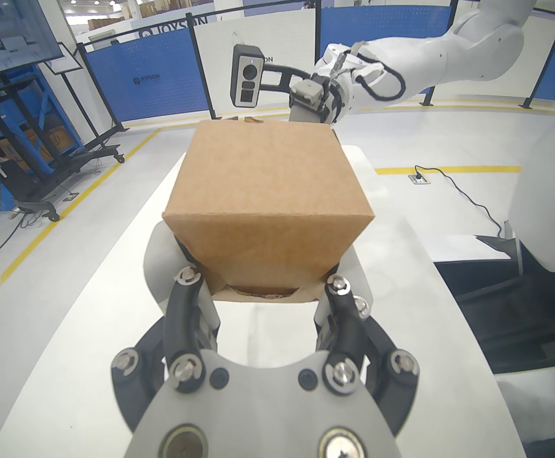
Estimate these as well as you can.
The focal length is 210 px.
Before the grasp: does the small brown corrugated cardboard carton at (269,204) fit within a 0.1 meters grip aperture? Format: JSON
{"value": true}

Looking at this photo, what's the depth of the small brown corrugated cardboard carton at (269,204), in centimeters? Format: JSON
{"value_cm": 7.4}

